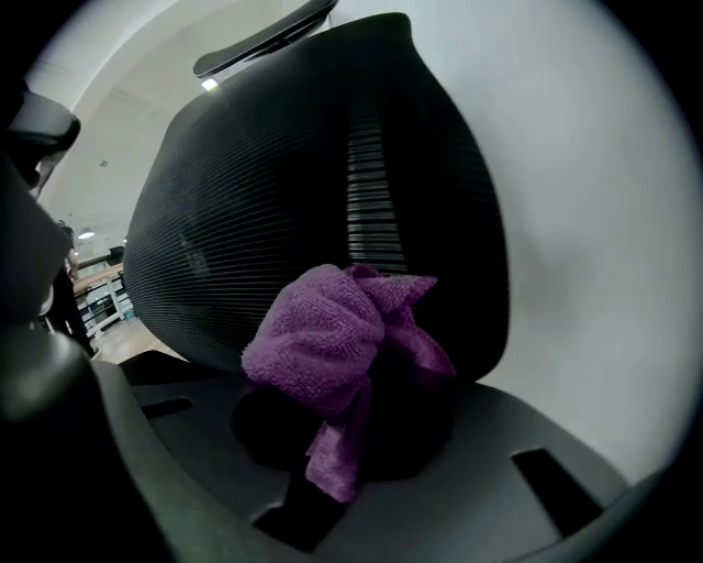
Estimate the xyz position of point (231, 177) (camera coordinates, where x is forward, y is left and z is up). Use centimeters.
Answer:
(14.6, 13.3, 11.3)

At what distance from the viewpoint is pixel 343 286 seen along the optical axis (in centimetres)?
9.1

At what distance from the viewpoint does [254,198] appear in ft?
0.485

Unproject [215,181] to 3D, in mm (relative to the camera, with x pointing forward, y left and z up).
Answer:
(152, 162, 116)

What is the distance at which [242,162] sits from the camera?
0.139 m

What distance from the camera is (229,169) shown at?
0.144m

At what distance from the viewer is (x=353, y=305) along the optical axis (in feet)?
0.289

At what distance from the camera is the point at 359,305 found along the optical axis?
8.8 centimetres

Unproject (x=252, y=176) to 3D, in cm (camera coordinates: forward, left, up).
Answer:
(14.2, 10.1, 10.5)

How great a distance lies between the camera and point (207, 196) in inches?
6.26

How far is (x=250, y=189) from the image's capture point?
0.146m

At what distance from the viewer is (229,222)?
161mm
